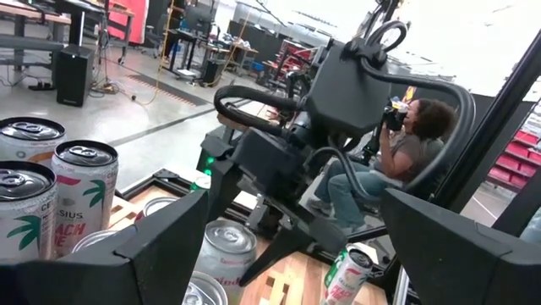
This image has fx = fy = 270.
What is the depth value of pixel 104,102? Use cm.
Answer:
357.8 cm
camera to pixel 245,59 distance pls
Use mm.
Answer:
5622 mm
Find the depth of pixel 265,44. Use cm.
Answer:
539.4 cm
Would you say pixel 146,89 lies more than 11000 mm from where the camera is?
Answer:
No
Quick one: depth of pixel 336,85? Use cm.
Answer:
21.8 cm
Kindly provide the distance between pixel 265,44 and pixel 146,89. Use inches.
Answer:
94.4 in
